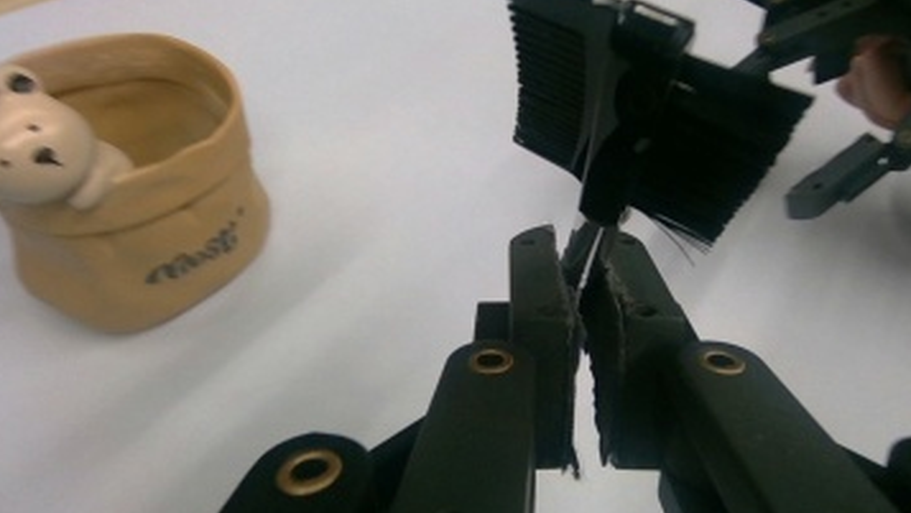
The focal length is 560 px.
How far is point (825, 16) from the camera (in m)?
0.243
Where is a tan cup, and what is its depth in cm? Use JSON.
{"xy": [136, 187], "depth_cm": 16.2}
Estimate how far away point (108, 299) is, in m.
0.190
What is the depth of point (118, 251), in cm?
17.5
